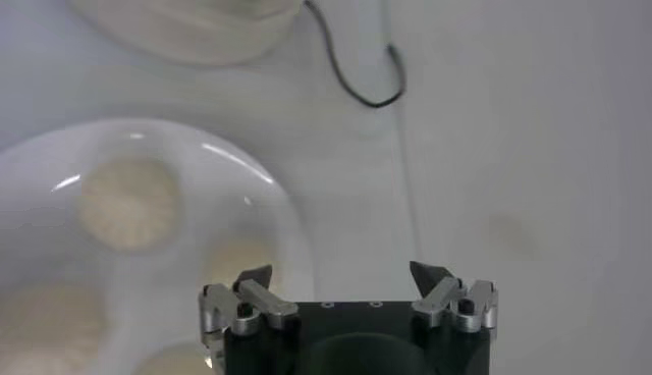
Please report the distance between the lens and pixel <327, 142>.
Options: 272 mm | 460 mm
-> 460 mm
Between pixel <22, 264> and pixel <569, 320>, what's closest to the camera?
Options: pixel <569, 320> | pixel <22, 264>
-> pixel <22, 264>
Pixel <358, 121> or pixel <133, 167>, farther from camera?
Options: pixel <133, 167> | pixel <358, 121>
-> pixel <358, 121>
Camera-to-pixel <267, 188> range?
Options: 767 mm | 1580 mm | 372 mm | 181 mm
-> 372 mm
